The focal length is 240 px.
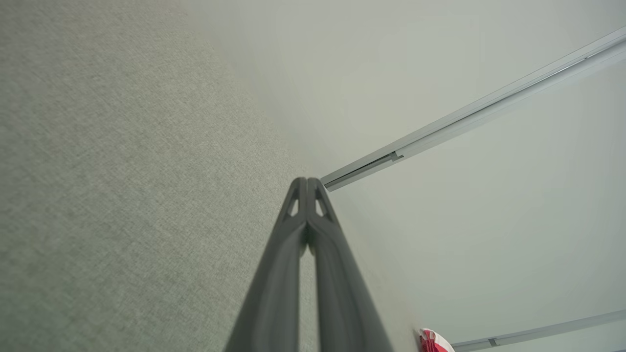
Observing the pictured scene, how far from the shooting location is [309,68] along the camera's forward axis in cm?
64.6

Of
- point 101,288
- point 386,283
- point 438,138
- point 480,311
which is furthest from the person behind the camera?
point 480,311

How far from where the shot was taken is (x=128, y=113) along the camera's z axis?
180 millimetres

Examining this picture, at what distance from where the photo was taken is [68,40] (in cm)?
16.6

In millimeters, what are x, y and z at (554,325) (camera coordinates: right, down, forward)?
(950, 628, 885)

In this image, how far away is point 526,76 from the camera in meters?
0.57

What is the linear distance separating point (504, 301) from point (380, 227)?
629mm

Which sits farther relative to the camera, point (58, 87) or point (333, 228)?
point (58, 87)

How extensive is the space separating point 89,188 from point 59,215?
0.02 metres

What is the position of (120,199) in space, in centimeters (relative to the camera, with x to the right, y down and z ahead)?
(-12.2, 2.0, 14.9)

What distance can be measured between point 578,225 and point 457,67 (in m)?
0.67

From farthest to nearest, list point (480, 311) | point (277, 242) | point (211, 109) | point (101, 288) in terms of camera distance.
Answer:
1. point (480, 311)
2. point (211, 109)
3. point (101, 288)
4. point (277, 242)

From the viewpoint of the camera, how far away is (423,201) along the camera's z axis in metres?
0.78

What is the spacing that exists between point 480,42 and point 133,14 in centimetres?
68.0

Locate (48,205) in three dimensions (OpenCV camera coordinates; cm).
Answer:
(-13.9, 2.0, 11.9)

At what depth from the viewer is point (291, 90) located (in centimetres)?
67.8

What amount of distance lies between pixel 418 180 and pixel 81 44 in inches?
30.59

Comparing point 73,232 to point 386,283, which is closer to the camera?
point 73,232

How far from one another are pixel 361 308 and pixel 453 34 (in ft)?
2.27

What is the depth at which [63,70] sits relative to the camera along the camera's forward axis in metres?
0.15

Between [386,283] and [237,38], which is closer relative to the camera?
[386,283]

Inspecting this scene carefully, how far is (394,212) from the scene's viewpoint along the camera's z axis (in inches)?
32.21

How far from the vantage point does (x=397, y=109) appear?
2.169 feet
